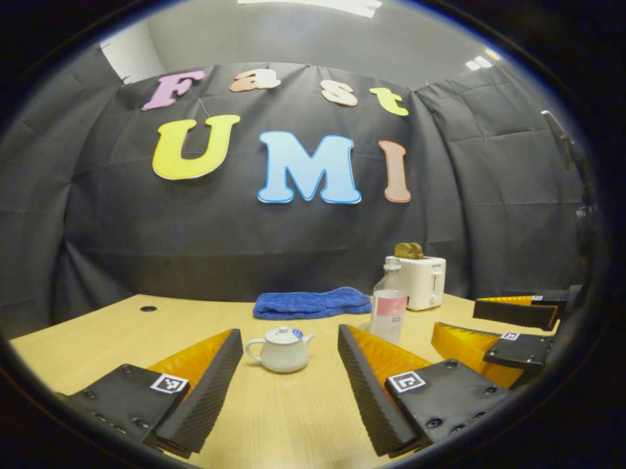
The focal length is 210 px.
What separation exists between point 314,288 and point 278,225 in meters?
0.282

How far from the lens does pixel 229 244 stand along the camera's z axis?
0.648 m

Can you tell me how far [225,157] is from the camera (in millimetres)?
669

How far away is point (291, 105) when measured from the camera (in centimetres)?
75.3

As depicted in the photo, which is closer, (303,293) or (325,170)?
(303,293)

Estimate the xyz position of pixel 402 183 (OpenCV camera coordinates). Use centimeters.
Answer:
(38.7, -24.9, 81.6)

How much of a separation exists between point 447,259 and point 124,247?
1.347m

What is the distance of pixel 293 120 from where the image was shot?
746 millimetres

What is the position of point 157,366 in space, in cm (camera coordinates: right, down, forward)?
(-7.7, 7.8, 6.2)

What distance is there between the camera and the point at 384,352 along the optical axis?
3.91 inches

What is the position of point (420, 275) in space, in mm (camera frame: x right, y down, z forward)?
(307, 126, 522)

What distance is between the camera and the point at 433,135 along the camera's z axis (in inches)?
33.45

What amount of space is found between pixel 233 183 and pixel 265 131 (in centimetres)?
28.0

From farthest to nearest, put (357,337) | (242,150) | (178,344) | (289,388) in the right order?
(242,150) → (178,344) → (289,388) → (357,337)

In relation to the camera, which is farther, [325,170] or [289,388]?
[325,170]

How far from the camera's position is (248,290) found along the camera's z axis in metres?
0.660

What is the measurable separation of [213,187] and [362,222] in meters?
0.555

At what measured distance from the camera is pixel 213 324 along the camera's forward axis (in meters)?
0.440

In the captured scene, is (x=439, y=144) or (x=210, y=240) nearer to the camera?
(x=210, y=240)

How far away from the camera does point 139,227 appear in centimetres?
56.2

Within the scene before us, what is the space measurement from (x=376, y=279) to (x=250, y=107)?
0.966 metres

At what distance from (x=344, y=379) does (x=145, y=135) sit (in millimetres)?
1142

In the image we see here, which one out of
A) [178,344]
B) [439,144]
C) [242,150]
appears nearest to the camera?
[178,344]
